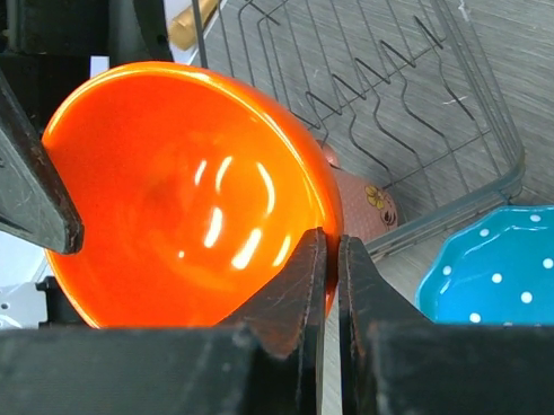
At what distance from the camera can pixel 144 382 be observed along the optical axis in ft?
0.111

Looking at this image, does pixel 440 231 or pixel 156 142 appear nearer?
pixel 156 142

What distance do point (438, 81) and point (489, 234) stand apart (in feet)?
0.552

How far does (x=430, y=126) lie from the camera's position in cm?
42.8

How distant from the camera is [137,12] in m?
0.225

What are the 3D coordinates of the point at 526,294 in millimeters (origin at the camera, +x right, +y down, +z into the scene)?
(193, 68, 358)

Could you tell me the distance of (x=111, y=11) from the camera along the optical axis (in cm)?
23.3

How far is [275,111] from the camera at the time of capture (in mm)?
139

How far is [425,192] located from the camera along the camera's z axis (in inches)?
17.48

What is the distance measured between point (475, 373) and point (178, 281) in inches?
6.71

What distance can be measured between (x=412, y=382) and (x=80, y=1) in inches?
9.30

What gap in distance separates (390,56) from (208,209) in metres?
0.386

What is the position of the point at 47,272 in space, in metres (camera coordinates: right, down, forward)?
(-0.378, 0.107, 0.876)

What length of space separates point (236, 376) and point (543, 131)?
423 millimetres

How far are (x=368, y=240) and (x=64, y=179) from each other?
0.269 metres

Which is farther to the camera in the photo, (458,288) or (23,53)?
(458,288)

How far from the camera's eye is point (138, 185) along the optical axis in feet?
0.618

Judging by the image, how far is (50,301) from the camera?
24.93 inches

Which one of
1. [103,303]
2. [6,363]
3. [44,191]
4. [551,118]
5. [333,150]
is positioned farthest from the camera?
[333,150]

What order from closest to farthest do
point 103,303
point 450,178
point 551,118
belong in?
1. point 103,303
2. point 551,118
3. point 450,178

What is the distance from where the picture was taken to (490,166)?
0.409m

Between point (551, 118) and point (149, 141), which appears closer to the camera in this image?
point (149, 141)

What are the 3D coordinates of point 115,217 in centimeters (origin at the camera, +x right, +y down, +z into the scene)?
(-5.9, 0.3, 19.1)
